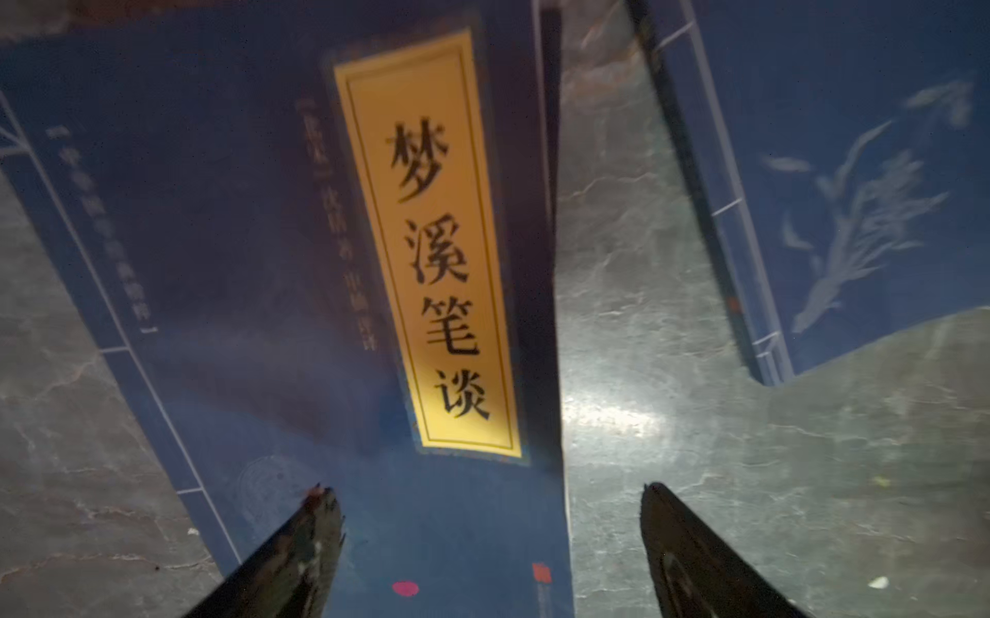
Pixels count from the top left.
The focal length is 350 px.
Input: What direction should the gripper shift laterally to get farther from the book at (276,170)?
Output: Right.
Input: Quick check: is the long yellow label more than 4 cm away from the fingertips on the gripper, as the crow flies? Yes or no?
Output: Yes.
Input: So if the arm pushes the gripper 1.1 cm forward, do the fingertips end up past the book or not? Yes or no?
Output: No.
